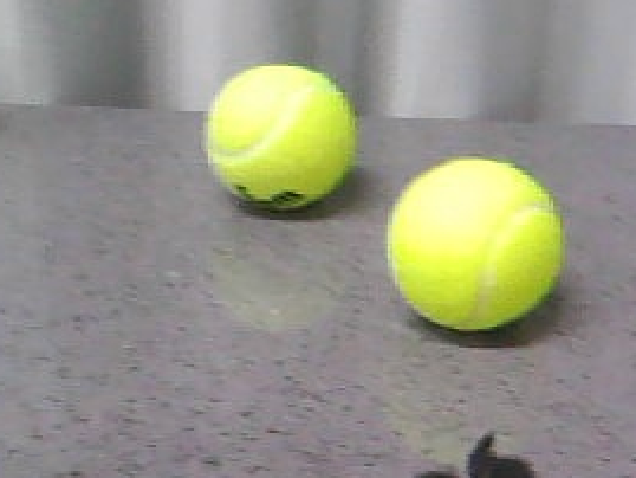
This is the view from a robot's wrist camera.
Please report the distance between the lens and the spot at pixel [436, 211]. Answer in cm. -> 41.5 cm
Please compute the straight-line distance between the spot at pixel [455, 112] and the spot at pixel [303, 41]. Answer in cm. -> 9.5 cm
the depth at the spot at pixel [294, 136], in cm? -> 51.7 cm
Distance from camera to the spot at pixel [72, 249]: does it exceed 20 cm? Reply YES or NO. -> YES
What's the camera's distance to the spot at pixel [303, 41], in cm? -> 66.4 cm
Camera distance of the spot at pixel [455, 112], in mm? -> 664 mm
